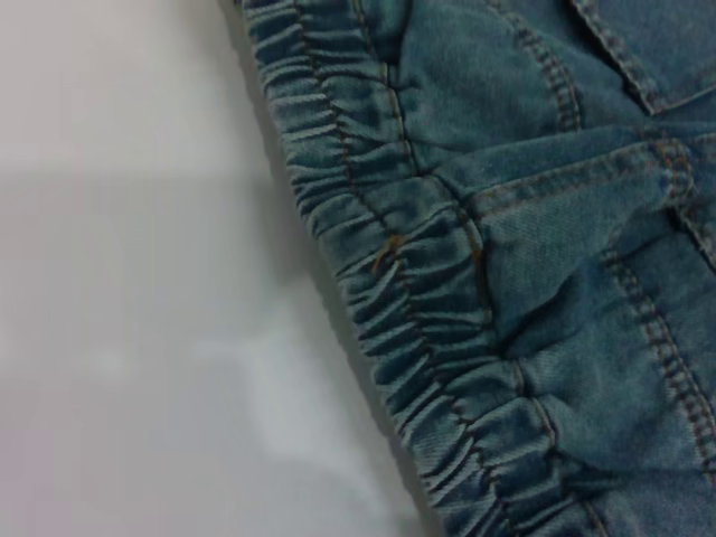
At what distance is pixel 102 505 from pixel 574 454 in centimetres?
15.7

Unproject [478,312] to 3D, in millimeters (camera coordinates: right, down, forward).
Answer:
(45, 15, 245)

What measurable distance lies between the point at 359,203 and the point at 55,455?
0.133 m

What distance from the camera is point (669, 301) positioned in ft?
0.890

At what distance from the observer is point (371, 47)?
27.8 cm

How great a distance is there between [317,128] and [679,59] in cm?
18.8

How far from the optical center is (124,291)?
23.6 centimetres

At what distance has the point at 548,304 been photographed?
0.252 metres

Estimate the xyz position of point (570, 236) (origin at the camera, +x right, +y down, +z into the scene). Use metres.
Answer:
(0.081, -0.013, 0.255)

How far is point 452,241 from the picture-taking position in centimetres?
24.4

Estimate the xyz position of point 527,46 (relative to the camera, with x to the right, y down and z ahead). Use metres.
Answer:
(0.075, -0.097, 0.294)

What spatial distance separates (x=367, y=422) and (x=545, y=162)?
11.6 cm

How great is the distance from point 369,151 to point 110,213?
99 millimetres

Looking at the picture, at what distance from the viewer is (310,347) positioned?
248mm

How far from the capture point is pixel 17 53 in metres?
0.250

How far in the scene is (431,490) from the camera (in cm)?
23.0

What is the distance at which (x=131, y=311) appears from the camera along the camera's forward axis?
0.234 meters

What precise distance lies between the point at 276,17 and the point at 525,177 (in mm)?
115
